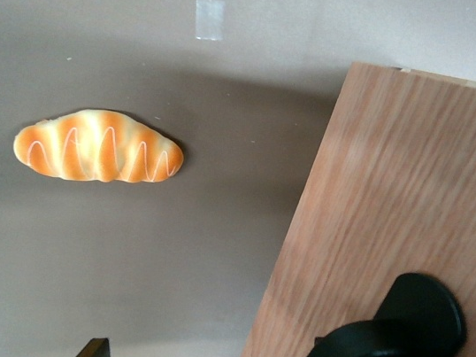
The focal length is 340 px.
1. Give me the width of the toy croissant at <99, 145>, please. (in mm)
About 58 millimeters across.
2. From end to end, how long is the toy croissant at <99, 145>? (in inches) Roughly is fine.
Best guess, 5 inches.
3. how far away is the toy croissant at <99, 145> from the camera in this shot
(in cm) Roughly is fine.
Looks like 28 centimeters.
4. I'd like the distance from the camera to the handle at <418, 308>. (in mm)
118 millimeters.
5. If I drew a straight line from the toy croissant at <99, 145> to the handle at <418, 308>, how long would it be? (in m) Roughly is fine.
The distance is about 0.25 meters.
